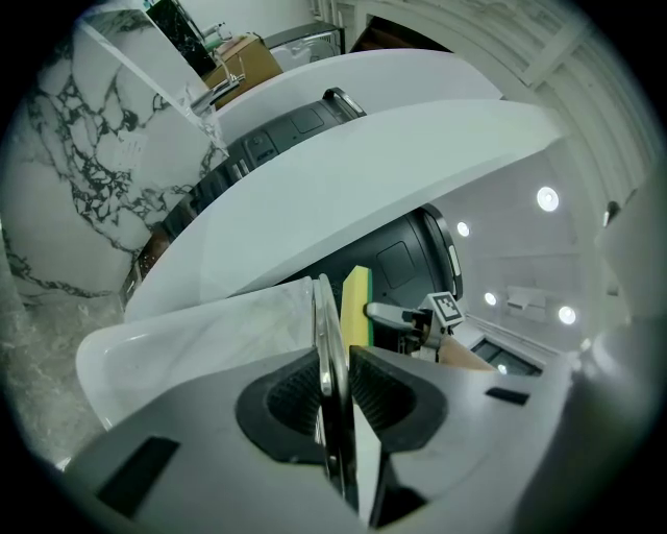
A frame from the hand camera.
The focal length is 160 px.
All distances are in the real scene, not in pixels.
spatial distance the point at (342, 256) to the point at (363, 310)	35 centimeters
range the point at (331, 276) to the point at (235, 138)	87 centimeters
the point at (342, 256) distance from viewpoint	57 centimeters
